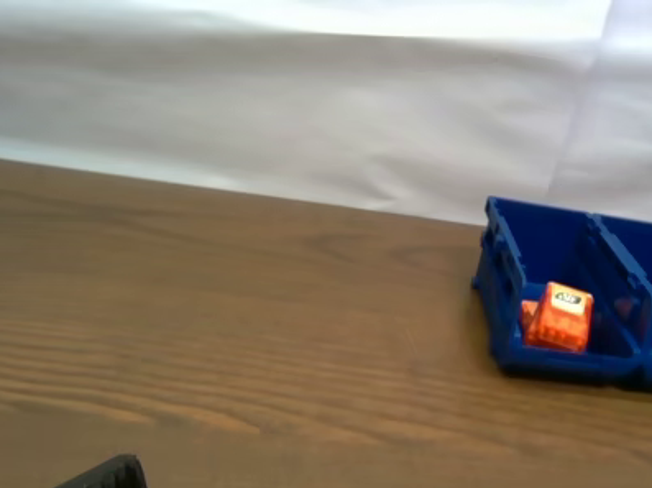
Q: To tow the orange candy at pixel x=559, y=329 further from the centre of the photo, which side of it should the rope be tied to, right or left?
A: right
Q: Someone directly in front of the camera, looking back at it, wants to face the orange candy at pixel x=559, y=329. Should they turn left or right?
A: left
